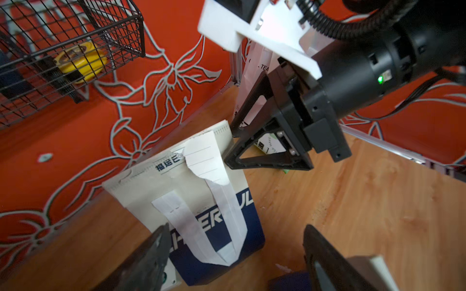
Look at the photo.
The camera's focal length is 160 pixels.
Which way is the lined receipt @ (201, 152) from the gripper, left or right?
Left.
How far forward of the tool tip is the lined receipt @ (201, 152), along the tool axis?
Approximately 6.7 centimeters.
